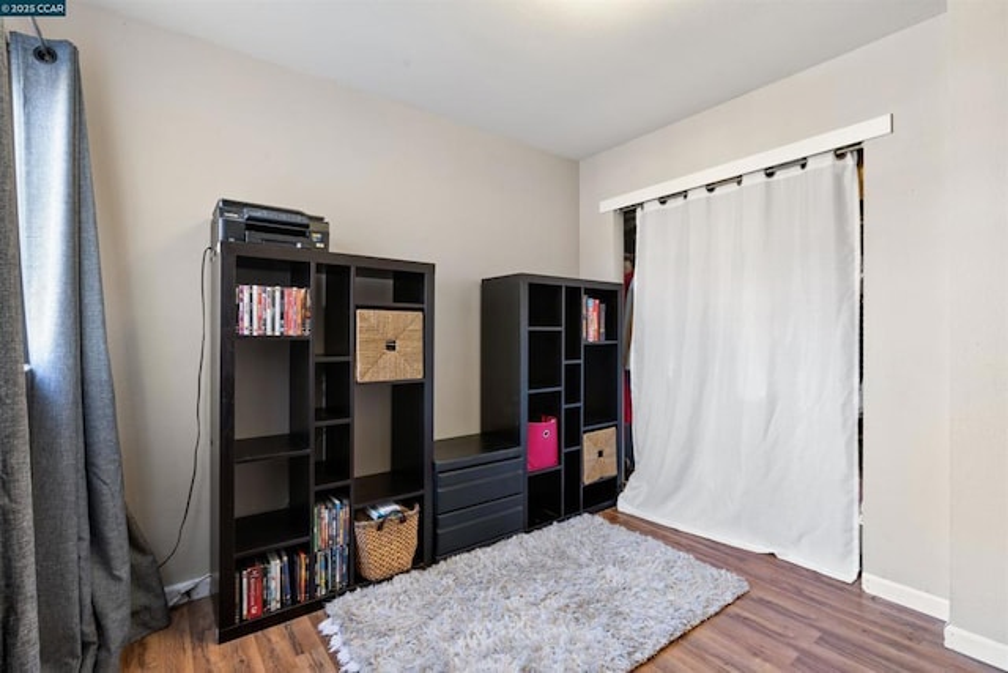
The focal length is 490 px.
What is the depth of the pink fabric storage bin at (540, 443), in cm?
292.6
